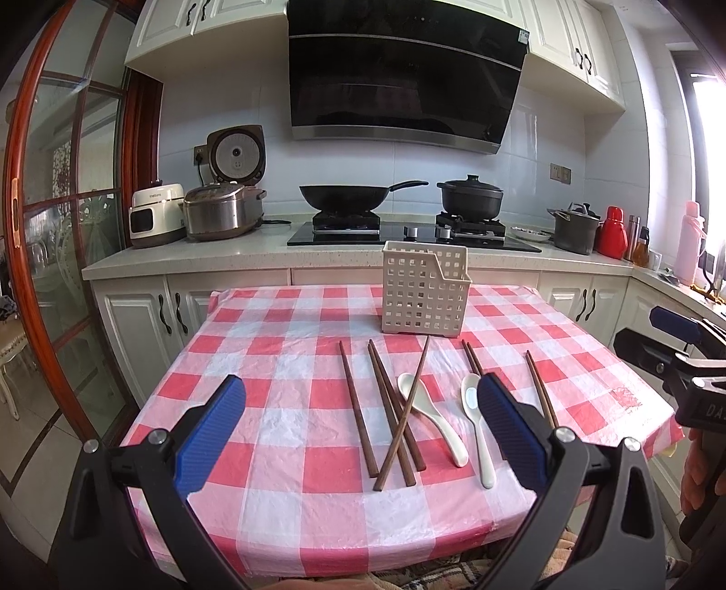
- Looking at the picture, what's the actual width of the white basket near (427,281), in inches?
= 5.5
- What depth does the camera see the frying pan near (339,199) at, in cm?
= 82.5
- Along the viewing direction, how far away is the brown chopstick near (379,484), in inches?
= 8.5
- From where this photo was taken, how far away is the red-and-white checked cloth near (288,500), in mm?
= 200
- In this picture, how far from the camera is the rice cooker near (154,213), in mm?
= 766
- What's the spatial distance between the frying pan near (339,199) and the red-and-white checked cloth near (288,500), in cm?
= 79.3
